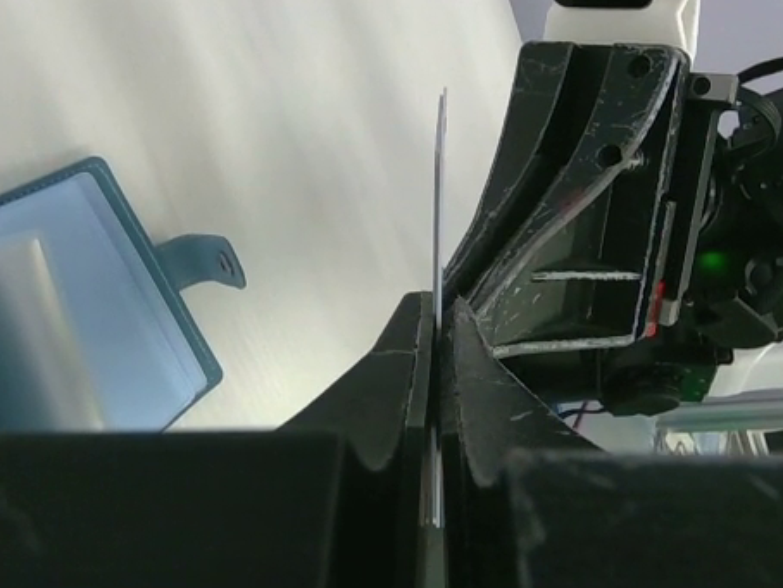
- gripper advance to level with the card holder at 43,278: 5 cm
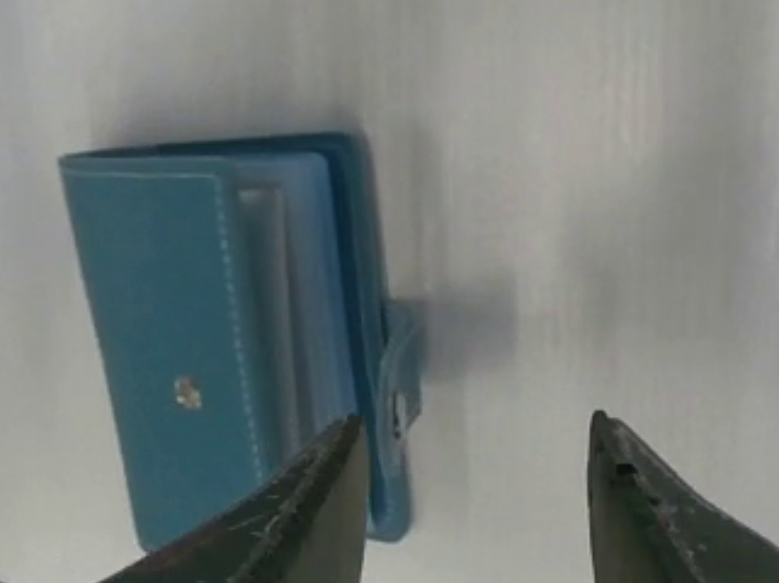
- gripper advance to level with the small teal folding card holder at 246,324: 4 cm
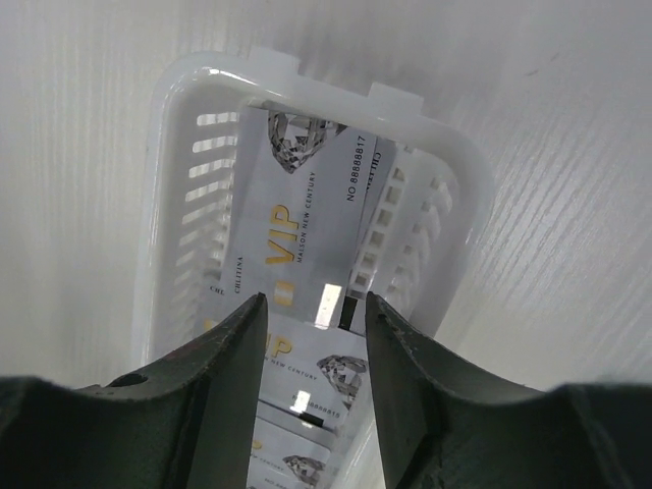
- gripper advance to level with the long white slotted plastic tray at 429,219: 2 cm
